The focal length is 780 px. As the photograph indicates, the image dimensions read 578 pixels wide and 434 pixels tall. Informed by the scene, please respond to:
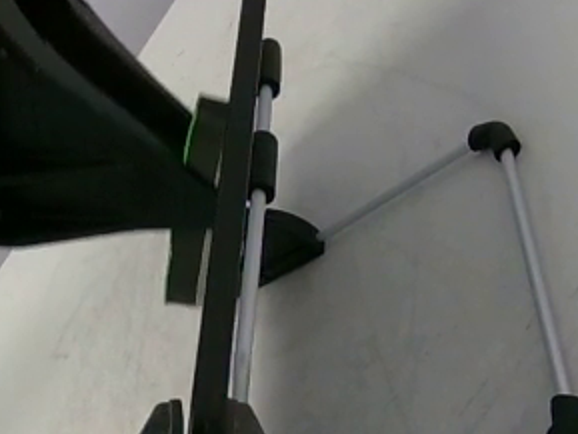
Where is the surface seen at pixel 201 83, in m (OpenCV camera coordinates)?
(-0.070, -0.104, 0.631)

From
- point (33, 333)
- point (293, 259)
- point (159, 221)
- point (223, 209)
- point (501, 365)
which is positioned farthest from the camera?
point (33, 333)

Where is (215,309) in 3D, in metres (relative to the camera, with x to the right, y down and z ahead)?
(-0.013, 0.016, 0.134)

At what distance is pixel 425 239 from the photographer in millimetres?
346

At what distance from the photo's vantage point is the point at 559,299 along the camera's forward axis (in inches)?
11.00

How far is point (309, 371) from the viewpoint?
0.35m

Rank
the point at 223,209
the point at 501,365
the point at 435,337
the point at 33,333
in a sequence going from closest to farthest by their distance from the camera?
the point at 223,209, the point at 501,365, the point at 435,337, the point at 33,333

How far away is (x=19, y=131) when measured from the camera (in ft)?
0.79

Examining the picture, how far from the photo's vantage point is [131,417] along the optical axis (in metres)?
0.44

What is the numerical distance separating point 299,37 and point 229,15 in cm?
13.8

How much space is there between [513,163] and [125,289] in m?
0.30

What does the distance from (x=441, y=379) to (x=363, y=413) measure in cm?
3.7

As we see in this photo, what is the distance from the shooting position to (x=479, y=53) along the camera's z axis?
392mm

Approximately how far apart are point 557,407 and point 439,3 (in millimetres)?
256

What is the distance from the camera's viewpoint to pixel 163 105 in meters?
0.28

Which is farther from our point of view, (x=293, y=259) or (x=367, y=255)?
(x=293, y=259)

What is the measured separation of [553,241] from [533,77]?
0.294 ft

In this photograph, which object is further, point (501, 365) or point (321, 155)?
point (321, 155)

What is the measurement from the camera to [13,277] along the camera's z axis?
0.74 metres

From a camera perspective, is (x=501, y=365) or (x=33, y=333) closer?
(x=501, y=365)

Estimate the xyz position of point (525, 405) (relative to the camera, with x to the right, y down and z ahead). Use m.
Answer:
(0.079, 0.063, 0.264)

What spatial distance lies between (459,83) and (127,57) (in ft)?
0.58

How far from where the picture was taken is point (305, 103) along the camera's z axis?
1.608 feet
